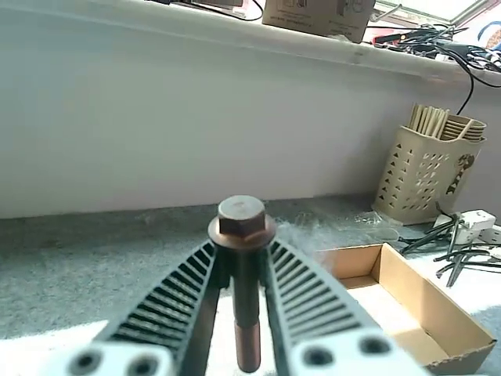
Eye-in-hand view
Query: Distance, the perforated beige holder near (427,164) to the copper-coloured bolt near (243,274)? [inches]
Result: Around 20 in
